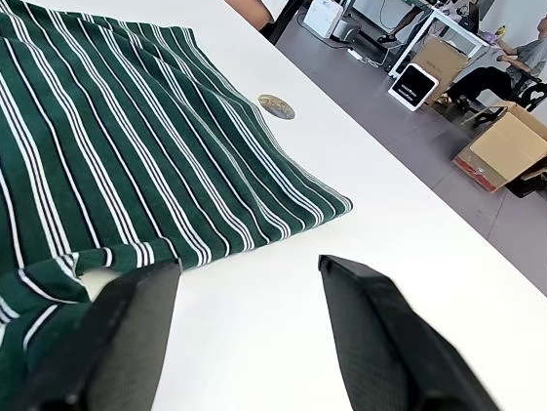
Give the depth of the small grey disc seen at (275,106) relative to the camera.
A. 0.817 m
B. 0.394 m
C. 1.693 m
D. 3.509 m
B

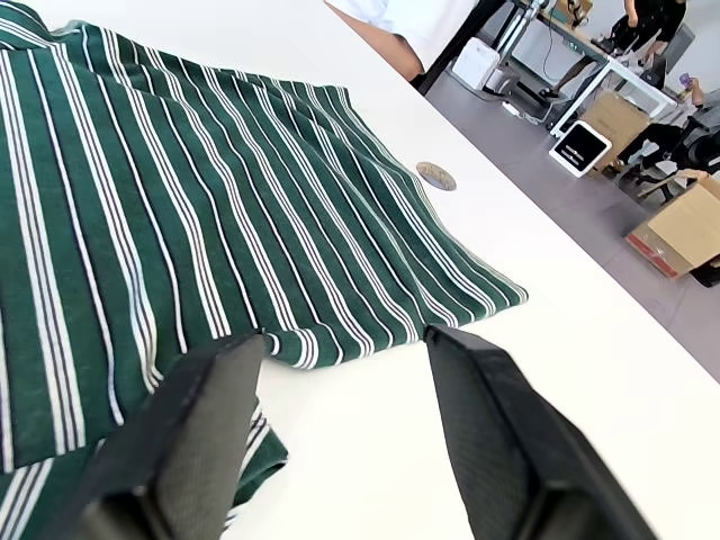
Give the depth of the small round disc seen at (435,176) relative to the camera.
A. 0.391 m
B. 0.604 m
A

